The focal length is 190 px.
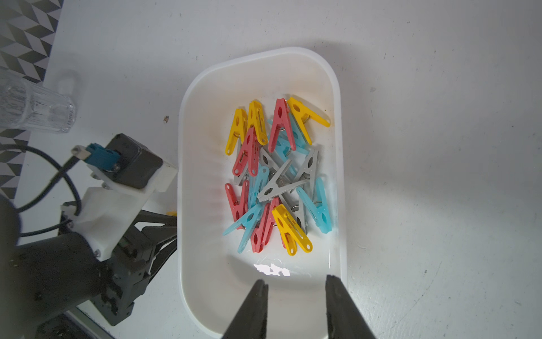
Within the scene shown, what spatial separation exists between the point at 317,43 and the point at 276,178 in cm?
15.4

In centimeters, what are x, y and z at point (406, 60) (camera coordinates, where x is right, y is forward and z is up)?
(13.6, 19.5, 10.8)

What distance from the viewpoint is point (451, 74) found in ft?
0.606

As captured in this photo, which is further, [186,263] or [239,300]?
[239,300]

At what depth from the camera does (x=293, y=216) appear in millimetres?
206

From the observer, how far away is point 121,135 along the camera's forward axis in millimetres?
163

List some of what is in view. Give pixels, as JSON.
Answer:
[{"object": "clear cup", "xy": [32, 108]}]

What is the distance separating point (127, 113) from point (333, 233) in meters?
0.334

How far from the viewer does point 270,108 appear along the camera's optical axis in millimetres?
225

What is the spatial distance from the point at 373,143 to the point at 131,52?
36.8 centimetres

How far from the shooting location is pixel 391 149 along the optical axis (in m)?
0.195

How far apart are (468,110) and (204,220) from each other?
0.283m

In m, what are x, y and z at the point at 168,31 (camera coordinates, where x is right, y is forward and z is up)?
(-0.154, 0.275, 0.191)

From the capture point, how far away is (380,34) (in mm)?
203

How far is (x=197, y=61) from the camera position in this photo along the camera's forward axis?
0.850 ft

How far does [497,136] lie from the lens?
17.3 centimetres

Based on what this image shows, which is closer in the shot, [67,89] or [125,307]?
[125,307]

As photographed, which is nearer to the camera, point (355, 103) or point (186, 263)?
point (186, 263)
